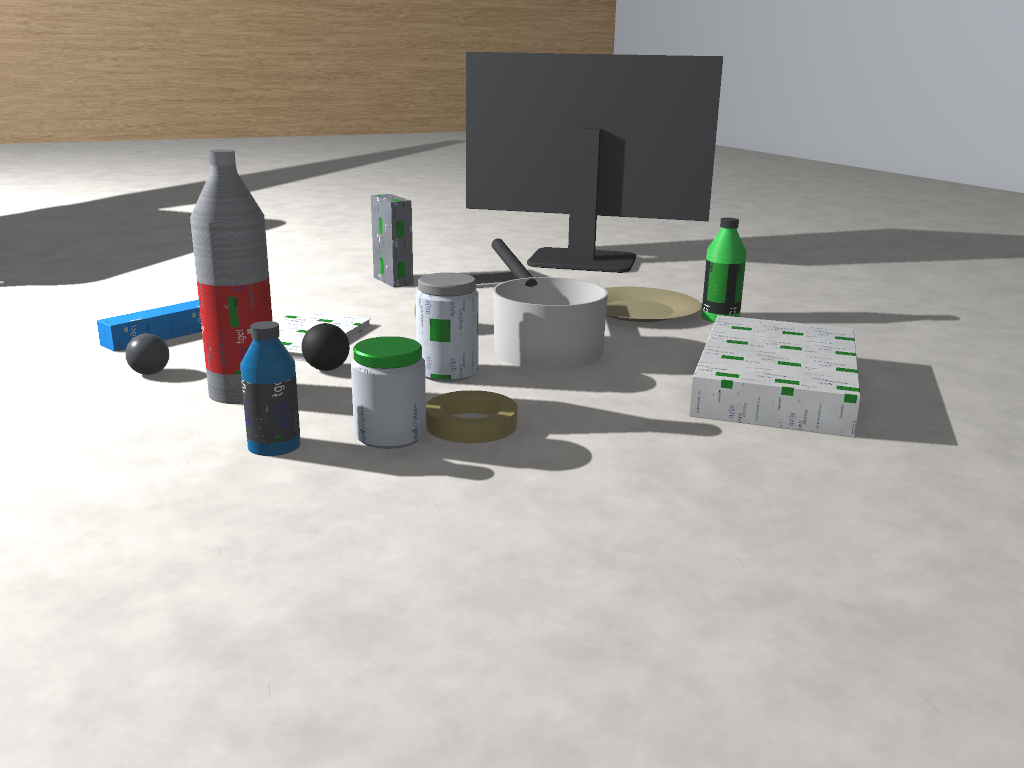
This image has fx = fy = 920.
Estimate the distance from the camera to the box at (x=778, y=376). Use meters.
1.15
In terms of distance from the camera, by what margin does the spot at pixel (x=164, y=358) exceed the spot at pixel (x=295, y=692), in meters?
0.60
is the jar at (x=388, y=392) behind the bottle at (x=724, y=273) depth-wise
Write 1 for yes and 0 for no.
0
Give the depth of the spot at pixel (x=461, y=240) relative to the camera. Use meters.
2.18
